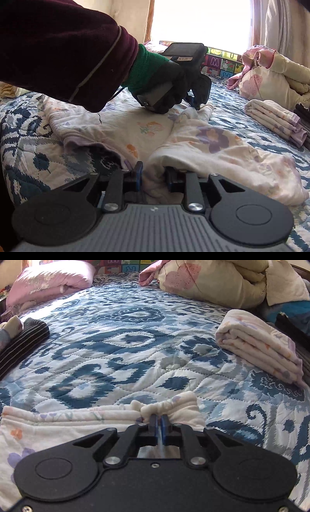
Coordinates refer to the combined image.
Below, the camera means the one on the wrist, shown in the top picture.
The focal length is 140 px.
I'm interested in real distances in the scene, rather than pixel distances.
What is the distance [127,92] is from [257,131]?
36.2 cm

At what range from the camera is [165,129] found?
0.215m

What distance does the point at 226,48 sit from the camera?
1.426 metres

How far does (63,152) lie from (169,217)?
0.171 metres

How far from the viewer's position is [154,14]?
5.251 ft

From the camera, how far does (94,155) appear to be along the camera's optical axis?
0.169 m

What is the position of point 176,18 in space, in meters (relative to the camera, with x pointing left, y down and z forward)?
(-0.313, -1.528, 1.513)

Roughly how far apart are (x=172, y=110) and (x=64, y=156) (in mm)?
207

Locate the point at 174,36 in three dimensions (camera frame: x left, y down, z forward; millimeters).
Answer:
(-281, -1283, 1635)

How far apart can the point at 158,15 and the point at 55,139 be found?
218.9 centimetres

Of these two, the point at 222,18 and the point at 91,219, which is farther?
the point at 222,18

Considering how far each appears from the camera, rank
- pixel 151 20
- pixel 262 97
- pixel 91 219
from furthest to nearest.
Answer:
pixel 151 20
pixel 262 97
pixel 91 219

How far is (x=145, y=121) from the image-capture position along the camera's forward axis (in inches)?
8.95

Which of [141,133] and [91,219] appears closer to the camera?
[91,219]

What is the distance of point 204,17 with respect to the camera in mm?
1342

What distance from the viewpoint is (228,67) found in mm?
1437

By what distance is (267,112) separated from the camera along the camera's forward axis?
0.353m

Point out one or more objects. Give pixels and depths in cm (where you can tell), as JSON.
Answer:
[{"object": "white floral garment", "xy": [147, 130], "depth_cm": 20.7}, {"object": "folded-over sleeve", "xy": [213, 143]}]
